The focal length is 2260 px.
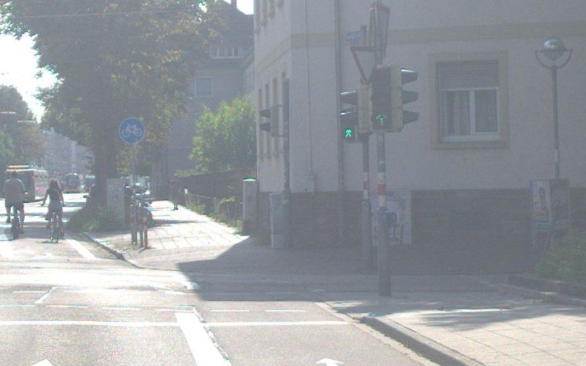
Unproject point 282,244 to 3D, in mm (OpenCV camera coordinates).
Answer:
(-217, 1268, 46688)

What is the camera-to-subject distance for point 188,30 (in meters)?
72.1

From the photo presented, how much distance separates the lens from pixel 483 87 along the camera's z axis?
42.8 metres

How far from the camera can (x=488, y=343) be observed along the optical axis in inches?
779

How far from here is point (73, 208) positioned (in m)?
57.5

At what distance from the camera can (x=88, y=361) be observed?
63.7 ft

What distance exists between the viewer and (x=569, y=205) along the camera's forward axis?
129ft

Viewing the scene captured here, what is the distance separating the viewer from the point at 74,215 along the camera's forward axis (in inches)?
2265

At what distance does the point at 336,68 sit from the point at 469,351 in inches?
966

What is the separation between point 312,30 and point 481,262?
6.86 meters

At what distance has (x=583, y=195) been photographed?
3962 cm

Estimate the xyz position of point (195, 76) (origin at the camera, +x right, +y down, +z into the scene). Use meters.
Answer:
(-3.45, -3.71, 79.49)

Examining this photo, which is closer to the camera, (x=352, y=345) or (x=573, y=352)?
(x=573, y=352)

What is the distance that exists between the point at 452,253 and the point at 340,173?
11.3ft

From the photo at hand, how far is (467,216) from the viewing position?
141ft

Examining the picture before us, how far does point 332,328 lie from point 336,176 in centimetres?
1937

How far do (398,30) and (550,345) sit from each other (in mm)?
24369

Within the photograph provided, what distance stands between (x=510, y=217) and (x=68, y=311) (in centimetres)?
1681

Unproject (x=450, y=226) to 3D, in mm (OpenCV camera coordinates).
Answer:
(2999, 818, 42933)
